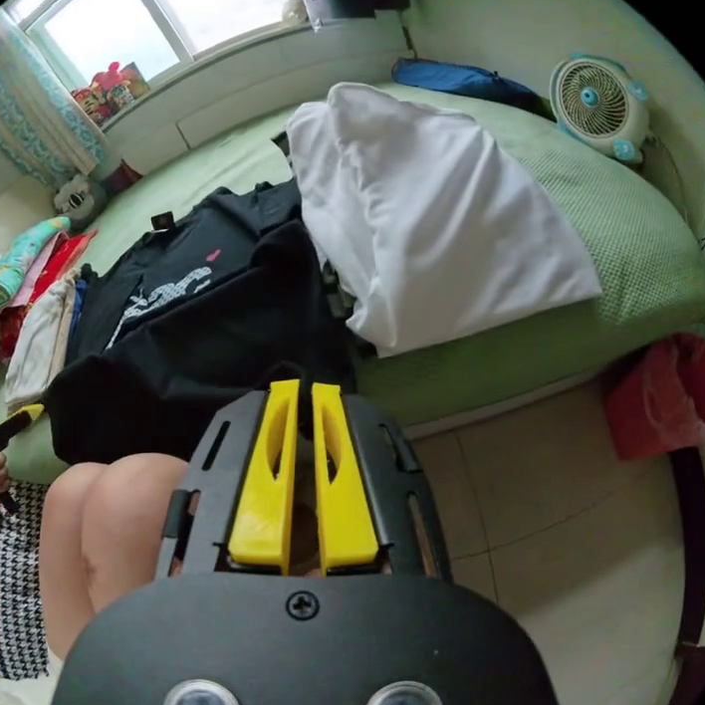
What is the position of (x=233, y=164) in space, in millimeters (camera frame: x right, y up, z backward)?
(-396, 695, -833)

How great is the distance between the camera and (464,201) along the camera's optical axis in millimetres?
290

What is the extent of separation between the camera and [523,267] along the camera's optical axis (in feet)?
0.971

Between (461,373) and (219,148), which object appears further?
(219,148)

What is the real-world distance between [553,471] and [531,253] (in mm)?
753

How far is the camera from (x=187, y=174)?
39.43 inches

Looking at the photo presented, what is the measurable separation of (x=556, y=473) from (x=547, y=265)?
0.741 meters

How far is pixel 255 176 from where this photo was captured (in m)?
0.680

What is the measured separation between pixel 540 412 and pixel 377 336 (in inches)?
33.26

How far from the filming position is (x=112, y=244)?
32.54 inches

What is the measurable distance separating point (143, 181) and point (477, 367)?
2179 mm

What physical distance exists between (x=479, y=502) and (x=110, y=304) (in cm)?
116.7

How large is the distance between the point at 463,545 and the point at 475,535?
45 mm

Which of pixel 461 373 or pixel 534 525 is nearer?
pixel 461 373

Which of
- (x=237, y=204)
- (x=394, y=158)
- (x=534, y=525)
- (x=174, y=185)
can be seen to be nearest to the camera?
(x=394, y=158)

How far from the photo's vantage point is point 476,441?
0.806m

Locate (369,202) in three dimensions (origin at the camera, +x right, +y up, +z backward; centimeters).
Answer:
(2.3, 16.8, -29.4)

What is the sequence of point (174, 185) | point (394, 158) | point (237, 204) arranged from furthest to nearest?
point (174, 185)
point (237, 204)
point (394, 158)

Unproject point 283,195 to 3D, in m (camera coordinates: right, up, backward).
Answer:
(-0.127, 0.316, -0.504)

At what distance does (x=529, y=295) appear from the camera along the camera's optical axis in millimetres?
293

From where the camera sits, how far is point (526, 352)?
33.3 centimetres

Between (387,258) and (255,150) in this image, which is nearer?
(387,258)

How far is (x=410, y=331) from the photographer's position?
26.7 cm
